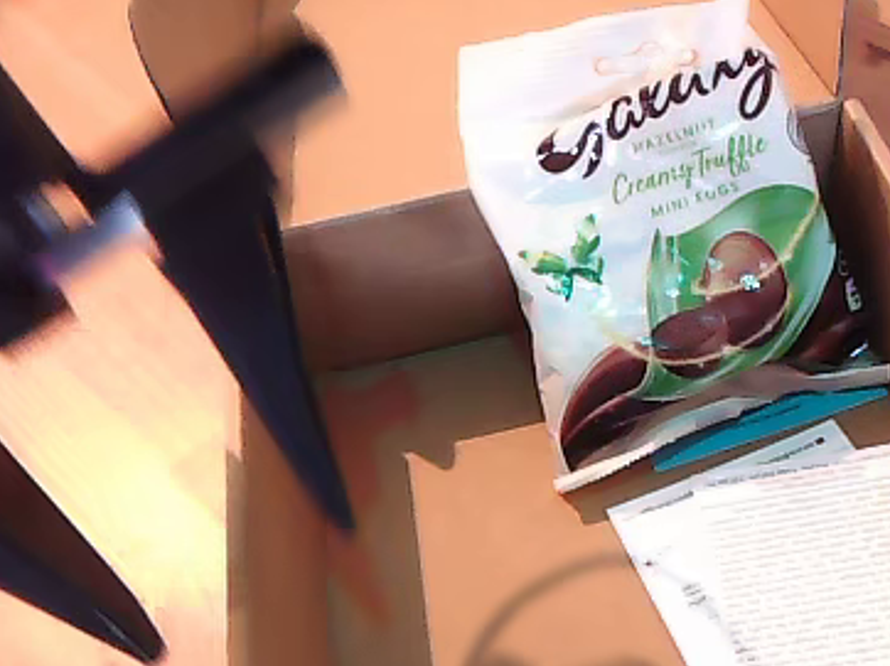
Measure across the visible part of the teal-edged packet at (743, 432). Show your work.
Real size ≈ 7.5 cm
Edge pixels: (654, 466), (868, 386)
Size in the image = √((868 − 654)² + (466 − 386)²) = 228 px
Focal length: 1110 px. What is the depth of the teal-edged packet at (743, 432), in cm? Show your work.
Depth = focal length × real size ÷ size in the image = 1110 × 7.5 ÷ 228 = 36.5 cm
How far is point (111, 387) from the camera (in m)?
0.402
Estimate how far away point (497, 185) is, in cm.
33.3
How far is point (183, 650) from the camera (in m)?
0.337
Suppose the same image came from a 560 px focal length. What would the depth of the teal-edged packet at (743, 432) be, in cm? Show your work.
Depth = focal length × real size ÷ size in the image = 560 × 7.5 ÷ 228 = 18.4 cm
